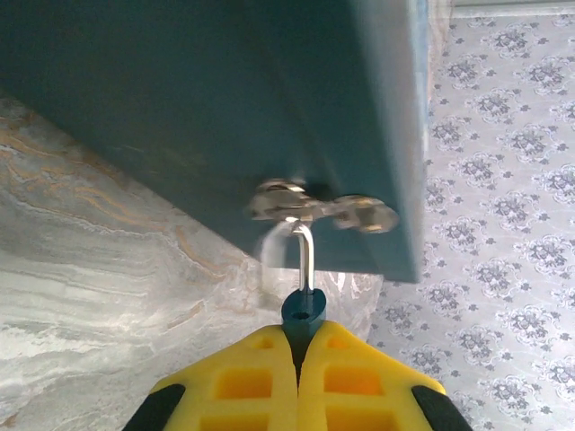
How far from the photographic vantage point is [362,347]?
7.8cm

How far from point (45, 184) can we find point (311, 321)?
0.091m

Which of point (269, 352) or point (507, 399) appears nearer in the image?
point (269, 352)

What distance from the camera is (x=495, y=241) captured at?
0.589 metres

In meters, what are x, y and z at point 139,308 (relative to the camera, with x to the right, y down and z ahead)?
(-0.066, 0.040, 0.152)

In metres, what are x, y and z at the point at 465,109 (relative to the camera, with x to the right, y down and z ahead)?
(0.314, -0.193, 0.631)

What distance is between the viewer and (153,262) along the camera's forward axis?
15.2cm

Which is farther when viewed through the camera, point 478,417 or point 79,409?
point 478,417

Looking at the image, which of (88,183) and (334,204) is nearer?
(334,204)

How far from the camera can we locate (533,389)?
54.5cm

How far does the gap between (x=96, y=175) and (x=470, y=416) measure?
26.64 inches

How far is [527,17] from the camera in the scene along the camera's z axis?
60.2 centimetres

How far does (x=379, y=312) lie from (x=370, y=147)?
0.639 m

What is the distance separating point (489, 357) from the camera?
22.61 inches

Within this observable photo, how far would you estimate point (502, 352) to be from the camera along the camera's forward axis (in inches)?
22.33

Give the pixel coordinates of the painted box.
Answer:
(207, 108)

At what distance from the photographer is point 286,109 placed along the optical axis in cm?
6.2

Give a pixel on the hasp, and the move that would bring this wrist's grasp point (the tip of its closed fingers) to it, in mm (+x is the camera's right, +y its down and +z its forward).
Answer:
[314, 208], offset (4, -37, -5)

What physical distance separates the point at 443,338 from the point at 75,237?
0.627m

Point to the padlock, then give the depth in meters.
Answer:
[304,312], 0.090 meters
